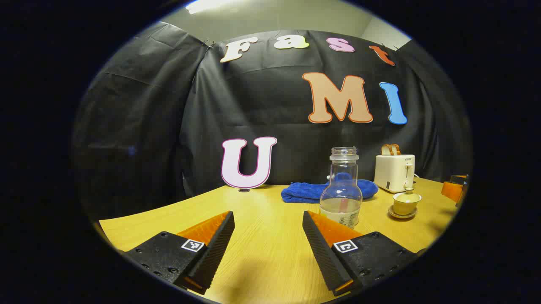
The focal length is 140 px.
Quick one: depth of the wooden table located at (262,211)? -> 35.6 cm
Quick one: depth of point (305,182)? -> 66.1 cm
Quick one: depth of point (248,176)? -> 64.2 cm
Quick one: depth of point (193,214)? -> 29.5 cm
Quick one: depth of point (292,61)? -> 61.2 cm
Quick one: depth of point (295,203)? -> 41.5 cm
